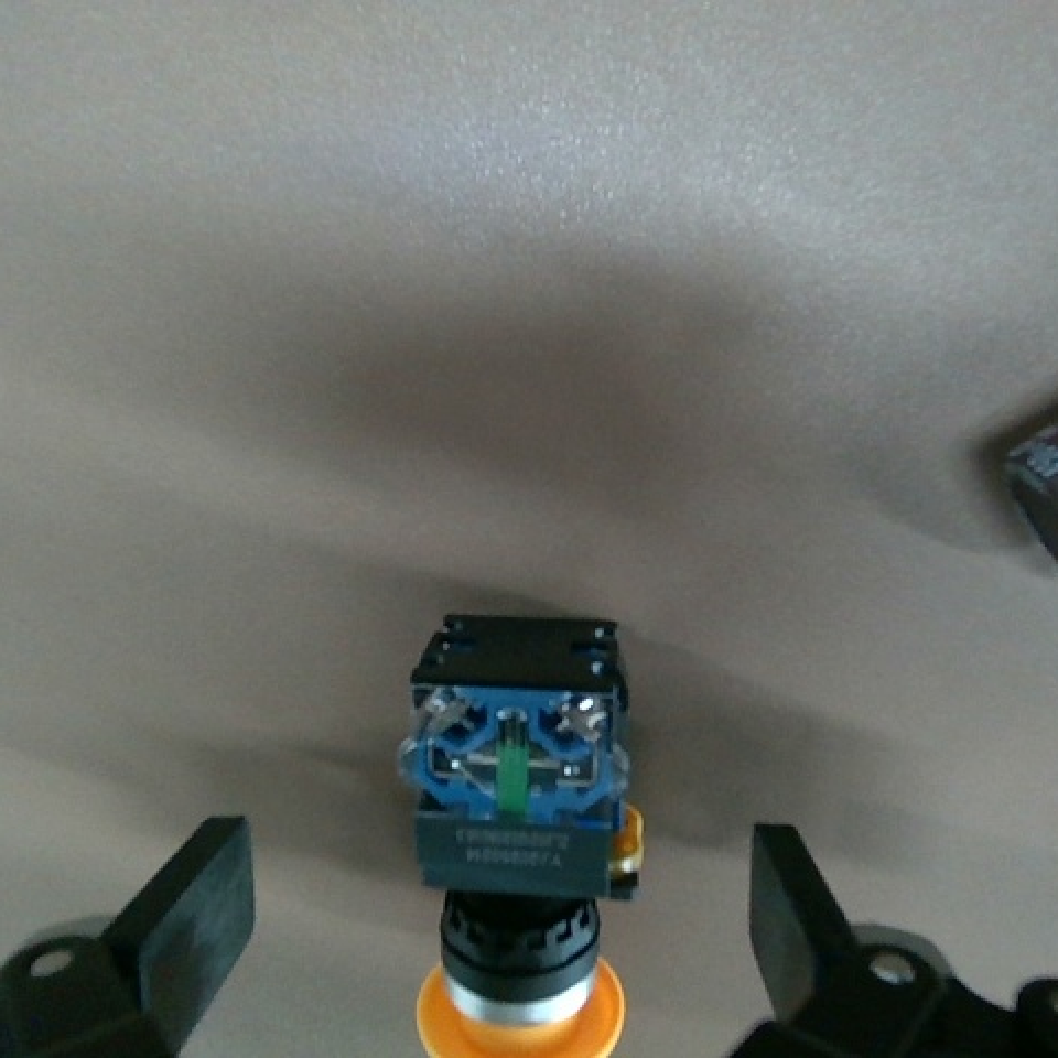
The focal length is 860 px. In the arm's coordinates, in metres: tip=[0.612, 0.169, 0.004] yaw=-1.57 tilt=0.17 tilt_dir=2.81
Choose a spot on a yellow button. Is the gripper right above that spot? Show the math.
Yellow button: at (519, 880)
Where the gripper would land: (509, 842)
Gap right in the picture ≈ 0.005 m
Gap up in the picture ≈ 0.008 m, after correcting for the viewing angle (in raw pixels, the point is below the landing spot)
Picture right, in the arm's axes = (cos(yaw), sin(yaw)) = (cos(-1.57), sin(-1.57)) = (0.001, -1.000)
Picture up, in the arm's axes = (-sin(yaw), cos(yaw)) = (1.000, 0.001)
Move = gap right * picture right + gap up * picture up = 0.005 * (0.001, -1.000) + 0.008 * (1.000, 0.001) = (0.008, -0.005) m
Goal = tip + move = (0.612, 0.169) + (0.008, -0.005) = (0.620, 0.164) m
Length of the move = sqrt(0.008^2 + (-0.005)^2) = 0.009 m
Lined up (within 0.02 m)? 0.009 < 0.02, so yes
